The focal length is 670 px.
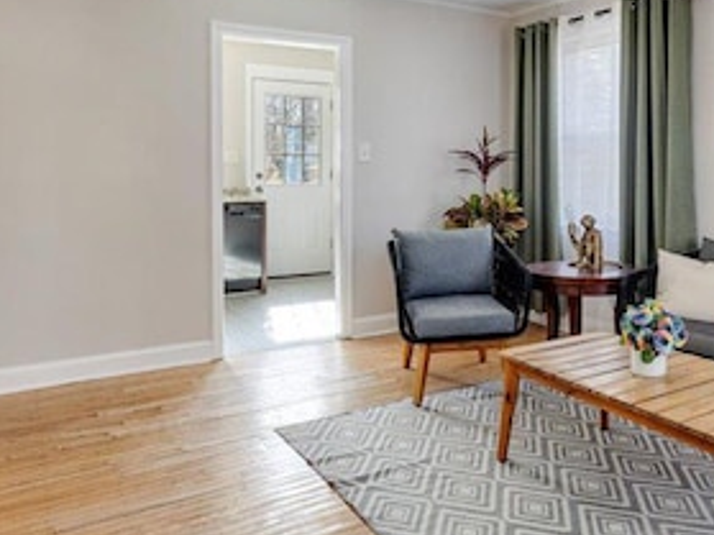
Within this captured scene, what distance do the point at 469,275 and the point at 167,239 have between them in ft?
6.27

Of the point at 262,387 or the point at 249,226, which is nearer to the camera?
the point at 262,387

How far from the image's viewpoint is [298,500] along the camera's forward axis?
2775 mm

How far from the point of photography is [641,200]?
401 centimetres

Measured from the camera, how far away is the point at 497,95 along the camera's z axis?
212 inches

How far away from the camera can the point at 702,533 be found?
2.20 m

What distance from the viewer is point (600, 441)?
2.97m

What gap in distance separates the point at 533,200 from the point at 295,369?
7.05ft

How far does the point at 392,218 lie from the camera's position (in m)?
5.19

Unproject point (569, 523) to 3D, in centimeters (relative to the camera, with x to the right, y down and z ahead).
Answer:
(76, 89, 237)

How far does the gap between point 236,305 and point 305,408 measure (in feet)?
9.19

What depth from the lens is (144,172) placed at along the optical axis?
450 centimetres

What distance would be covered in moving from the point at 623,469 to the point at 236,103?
18.8 feet

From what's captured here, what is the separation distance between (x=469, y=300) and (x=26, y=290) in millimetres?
2490

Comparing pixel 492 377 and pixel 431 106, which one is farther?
pixel 431 106

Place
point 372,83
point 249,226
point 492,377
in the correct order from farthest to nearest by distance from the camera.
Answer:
point 249,226
point 372,83
point 492,377

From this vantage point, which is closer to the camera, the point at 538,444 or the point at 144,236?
the point at 538,444

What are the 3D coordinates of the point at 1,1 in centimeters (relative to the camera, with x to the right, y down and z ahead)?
(-190, -150, 409)

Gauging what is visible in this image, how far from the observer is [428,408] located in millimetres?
3590

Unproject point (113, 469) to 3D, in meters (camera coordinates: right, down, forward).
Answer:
(-0.94, 0.80, 3.22)

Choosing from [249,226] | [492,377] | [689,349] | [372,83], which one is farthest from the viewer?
[249,226]

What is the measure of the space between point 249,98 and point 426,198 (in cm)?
284

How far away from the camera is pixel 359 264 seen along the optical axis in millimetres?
5148
